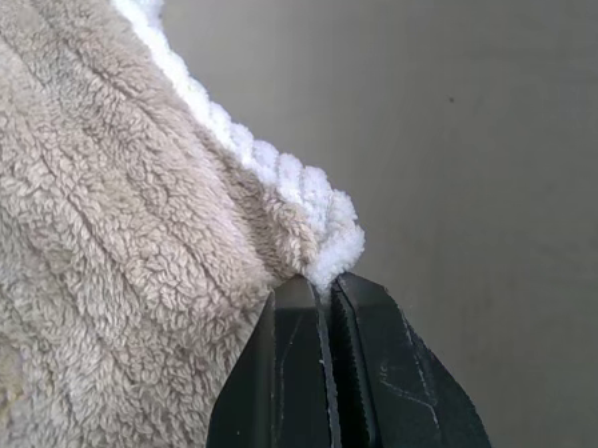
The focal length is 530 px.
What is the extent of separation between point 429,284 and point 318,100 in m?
0.054

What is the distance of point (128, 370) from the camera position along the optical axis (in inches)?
3.71

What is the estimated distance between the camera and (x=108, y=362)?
3.72 inches

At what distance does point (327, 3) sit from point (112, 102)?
0.080 metres

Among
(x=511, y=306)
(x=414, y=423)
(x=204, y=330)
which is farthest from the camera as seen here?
(x=511, y=306)

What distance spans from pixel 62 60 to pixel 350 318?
0.277ft

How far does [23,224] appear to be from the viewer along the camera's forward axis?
0.328 feet

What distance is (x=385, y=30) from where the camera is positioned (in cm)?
16.0

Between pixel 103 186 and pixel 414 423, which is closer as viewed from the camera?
pixel 414 423

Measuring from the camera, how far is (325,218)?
10.7 cm

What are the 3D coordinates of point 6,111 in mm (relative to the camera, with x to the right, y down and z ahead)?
(-61, -23, 106)

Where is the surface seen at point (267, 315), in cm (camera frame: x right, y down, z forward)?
(-0.5, 1.4, 8.0)

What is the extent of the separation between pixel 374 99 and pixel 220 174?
0.057 metres

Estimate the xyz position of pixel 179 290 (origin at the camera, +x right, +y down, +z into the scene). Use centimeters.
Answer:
(-2.2, 1.2, 9.8)

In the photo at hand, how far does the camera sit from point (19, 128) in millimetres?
105

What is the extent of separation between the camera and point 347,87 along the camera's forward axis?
0.476 ft

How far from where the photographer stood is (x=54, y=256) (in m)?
0.099

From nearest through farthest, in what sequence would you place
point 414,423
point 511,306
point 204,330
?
point 414,423 → point 204,330 → point 511,306

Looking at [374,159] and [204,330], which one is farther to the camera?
[374,159]

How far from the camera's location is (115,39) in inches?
4.61

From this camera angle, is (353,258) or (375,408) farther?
(353,258)

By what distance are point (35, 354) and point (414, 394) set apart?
71mm

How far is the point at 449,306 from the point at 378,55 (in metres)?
0.076
